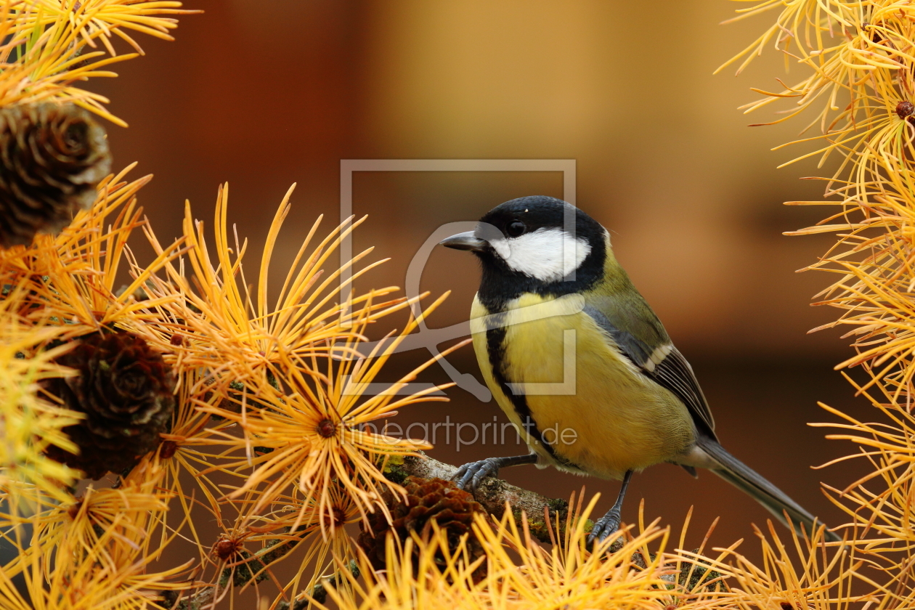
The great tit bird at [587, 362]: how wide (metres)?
Around 0.063m across.
